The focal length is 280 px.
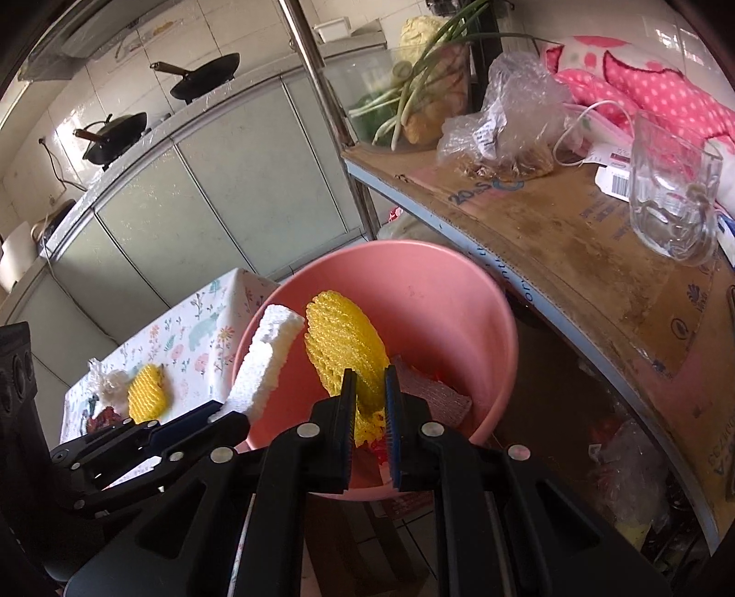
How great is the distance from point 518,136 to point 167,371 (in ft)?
1.420

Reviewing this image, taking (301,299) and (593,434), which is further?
(593,434)

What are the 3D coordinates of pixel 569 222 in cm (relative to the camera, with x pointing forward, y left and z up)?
(17.4, -15.6, 6.3)

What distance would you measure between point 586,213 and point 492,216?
8.6 centimetres

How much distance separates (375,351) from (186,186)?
94.4 cm

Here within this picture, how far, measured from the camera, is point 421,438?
76 millimetres

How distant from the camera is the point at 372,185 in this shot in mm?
404

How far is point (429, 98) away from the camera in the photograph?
0.939ft

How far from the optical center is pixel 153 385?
23.5cm

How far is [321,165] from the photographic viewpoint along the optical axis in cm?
89.2

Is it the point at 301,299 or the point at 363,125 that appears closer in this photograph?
the point at 301,299

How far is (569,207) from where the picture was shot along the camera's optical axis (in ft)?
0.603

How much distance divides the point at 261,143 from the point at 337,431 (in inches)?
36.96

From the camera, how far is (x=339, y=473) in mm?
66

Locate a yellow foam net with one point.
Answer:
(344, 349)

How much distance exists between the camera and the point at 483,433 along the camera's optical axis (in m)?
0.133

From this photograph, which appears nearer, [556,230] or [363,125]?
[556,230]

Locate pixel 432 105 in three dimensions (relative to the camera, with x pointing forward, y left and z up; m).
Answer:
(0.294, -0.082, 0.254)

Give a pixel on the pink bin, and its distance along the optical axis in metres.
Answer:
(436, 294), 0.283 metres
